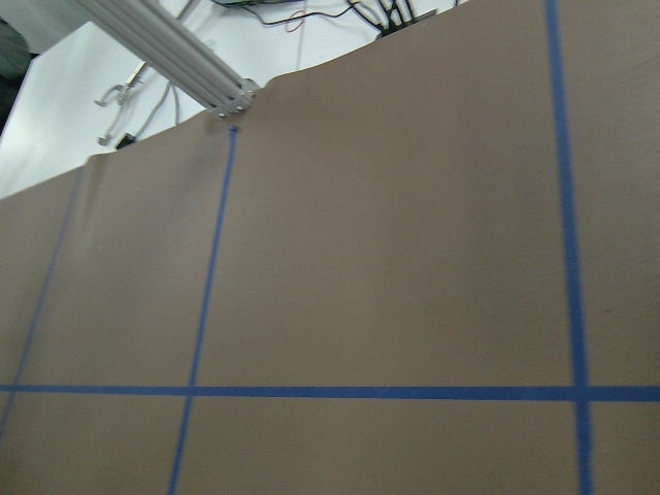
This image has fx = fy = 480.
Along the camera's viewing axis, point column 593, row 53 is 15.7 inches out.
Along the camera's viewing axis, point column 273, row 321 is 17.4 inches out.
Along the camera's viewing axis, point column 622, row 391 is 12.3 inches out.
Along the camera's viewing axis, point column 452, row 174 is 16.4 inches out.
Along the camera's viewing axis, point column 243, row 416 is 16.7 inches out.
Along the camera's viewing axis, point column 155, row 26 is 19.3 inches out.
